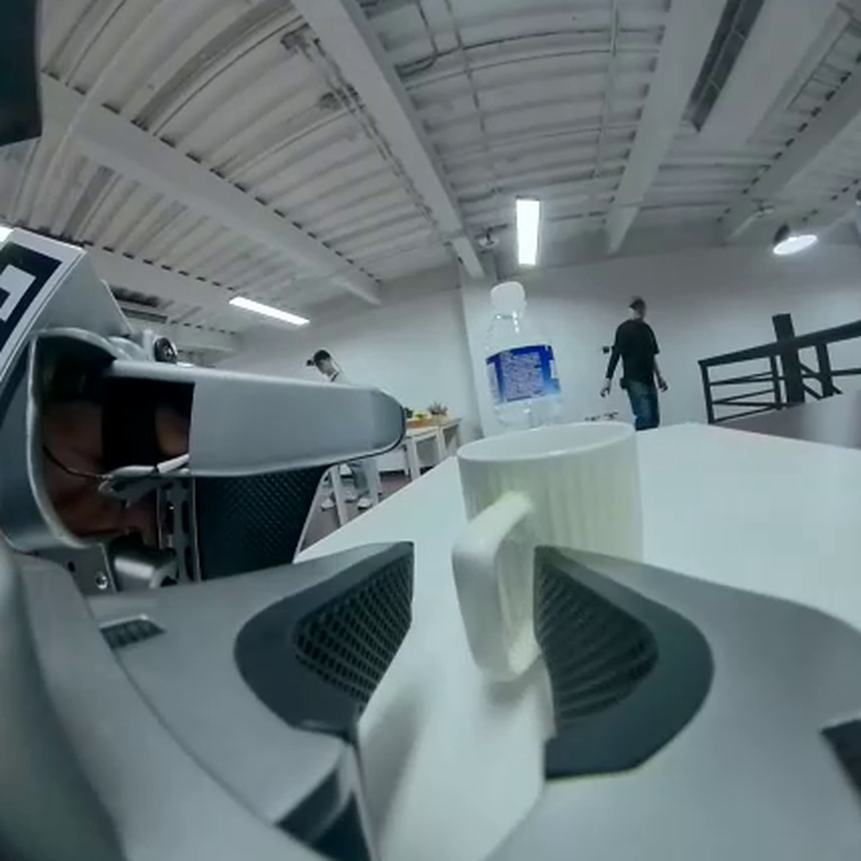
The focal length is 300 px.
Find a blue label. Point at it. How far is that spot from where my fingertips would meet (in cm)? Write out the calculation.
Where the fingertips would meet: at (458, 534), depth: about 10.7 cm
Blue label: at (524, 375), depth: about 25.3 cm
Ahead = object depth - fingertip depth = 25.3 - 10.7 = 14.6 cm
Right of the fingertips: about 4.6 cm
Down from the fingertips: about -6.7 cm
Distance = sqrt(ahead^2 + right^2 + down^2) = sqrt(14.6^2 + 4.6^2 + (-6.7)^2) = 16.7 cm
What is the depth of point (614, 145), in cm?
210.7
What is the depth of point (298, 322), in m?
3.510
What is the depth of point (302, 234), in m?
2.644
